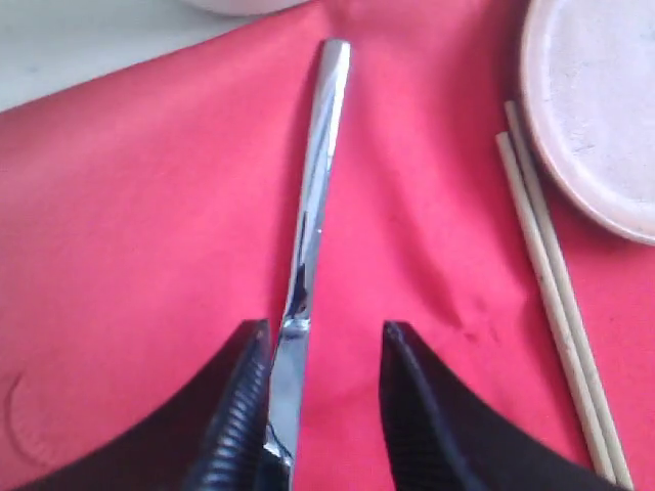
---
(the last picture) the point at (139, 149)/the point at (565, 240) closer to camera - The point at (139, 149)
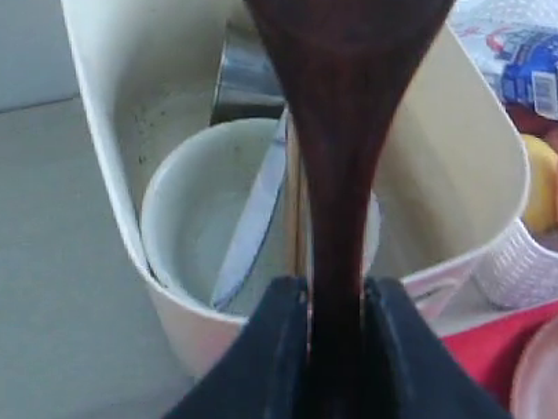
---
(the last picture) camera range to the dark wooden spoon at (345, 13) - 8.0 cm
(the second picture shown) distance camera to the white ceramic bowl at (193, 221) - 40.6 cm
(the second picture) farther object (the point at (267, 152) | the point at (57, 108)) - The point at (57, 108)
